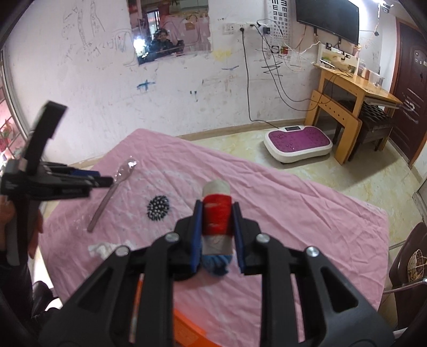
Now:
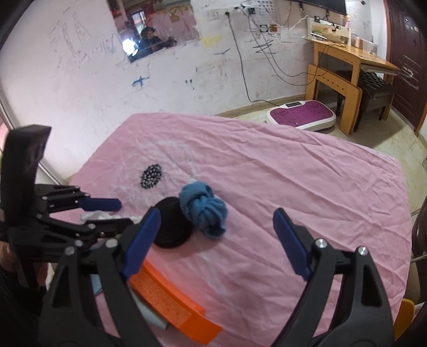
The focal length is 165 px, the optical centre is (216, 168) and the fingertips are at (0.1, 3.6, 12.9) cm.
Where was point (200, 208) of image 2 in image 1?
[211, 256]
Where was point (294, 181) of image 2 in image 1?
[291, 232]
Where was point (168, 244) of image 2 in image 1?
[176, 277]
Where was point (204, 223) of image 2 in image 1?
[212, 266]
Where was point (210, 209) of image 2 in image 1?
[219, 256]
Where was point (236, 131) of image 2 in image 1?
[243, 173]
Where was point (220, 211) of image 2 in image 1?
[227, 258]
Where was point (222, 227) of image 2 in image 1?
[226, 269]
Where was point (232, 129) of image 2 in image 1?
[239, 170]
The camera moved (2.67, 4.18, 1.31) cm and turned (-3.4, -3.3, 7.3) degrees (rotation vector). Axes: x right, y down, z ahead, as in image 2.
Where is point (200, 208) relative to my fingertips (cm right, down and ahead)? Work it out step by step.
In image 1: (211, 256)
Lens distortion: too large to triangulate
Depth by eye: about 13.5 cm
Right of the camera: about -1.4 cm
Down from the camera: about 3.4 cm
From the fingertips = (right, down, depth) - fingertips = (-1.4, 3.4, 13.5) - (0.1, 3.6, 12.9) = (-1.5, -0.2, 0.6) cm
Between the fingers? maybe
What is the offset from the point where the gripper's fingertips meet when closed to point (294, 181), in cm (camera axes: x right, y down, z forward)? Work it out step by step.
In image 1: (291, 232)
Lens distortion: too large to triangulate
Depth by eye: about 16.5 cm
Right of the camera: about 8.5 cm
Down from the camera: about 1.4 cm
From the fingertips = (right, down, depth) - fingertips = (8.5, 1.4, 16.5) - (0.1, 3.6, 12.9) = (8.4, -2.2, 3.6) cm
Between the fingers? no
